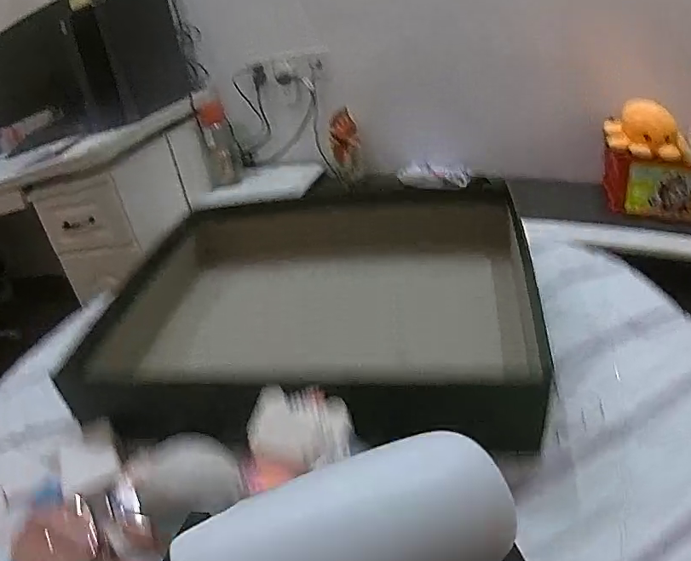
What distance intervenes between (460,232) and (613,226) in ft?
2.816

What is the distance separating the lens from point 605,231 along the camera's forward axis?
3.549 ft

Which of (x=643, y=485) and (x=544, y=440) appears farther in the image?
(x=544, y=440)

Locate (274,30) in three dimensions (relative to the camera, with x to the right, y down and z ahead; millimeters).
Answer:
(-192, -722, 1365)

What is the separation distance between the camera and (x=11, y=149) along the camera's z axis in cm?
171.5

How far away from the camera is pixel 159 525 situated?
193mm

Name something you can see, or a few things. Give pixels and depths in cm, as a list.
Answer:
- dark open box (350, 313): 36.9 cm

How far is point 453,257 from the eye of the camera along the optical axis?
0.420m

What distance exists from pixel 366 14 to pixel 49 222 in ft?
3.224

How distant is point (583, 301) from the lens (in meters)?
0.342

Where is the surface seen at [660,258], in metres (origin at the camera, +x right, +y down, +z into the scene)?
(0.696, -0.083, 1.023)

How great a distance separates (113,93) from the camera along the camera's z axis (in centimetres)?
121.4

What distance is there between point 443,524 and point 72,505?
0.625 ft

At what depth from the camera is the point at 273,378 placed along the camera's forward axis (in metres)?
0.243

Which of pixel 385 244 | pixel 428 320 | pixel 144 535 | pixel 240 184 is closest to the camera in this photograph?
pixel 144 535

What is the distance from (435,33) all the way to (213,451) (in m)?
1.323

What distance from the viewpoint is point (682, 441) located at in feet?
0.751

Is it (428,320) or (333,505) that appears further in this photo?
(428,320)
